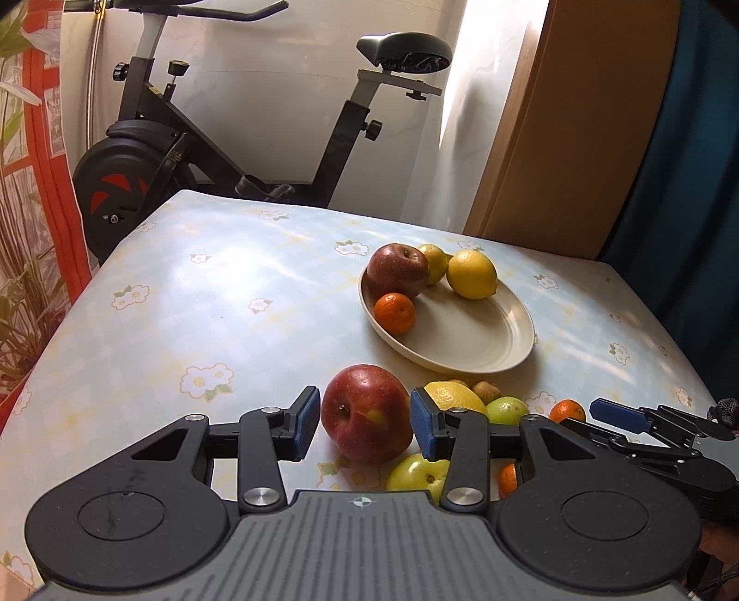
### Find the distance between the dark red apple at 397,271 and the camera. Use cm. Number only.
33.0

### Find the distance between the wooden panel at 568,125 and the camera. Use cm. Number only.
44.8

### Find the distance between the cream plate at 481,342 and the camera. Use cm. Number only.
34.7

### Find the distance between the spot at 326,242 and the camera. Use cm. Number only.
44.6

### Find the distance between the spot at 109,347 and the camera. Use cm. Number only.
25.3

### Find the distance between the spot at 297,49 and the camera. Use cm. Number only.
80.1

